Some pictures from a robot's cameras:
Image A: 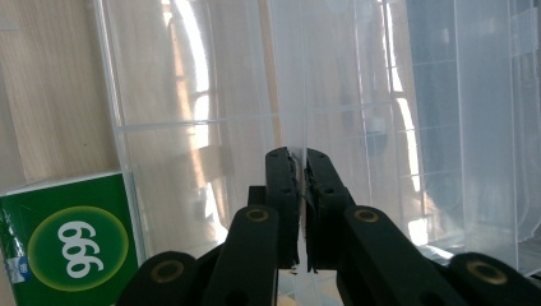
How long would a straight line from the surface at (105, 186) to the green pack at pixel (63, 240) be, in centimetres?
4.0 centimetres
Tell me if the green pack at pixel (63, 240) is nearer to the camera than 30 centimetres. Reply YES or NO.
YES
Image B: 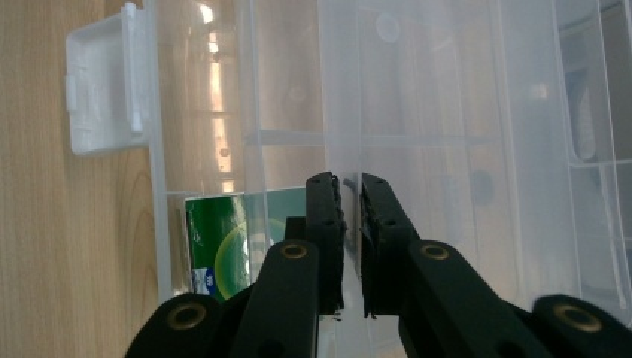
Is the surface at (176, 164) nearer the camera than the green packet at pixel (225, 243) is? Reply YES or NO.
NO
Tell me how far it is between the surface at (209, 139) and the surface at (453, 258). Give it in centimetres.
22.8 centimetres
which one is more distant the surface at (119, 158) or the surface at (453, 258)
the surface at (119, 158)
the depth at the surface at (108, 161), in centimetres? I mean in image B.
22.5 centimetres
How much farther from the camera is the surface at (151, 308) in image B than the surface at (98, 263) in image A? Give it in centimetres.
5.3 centimetres
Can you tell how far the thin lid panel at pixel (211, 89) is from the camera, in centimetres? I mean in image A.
28.5 centimetres
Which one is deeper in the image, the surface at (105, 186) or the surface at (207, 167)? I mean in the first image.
the surface at (207, 167)
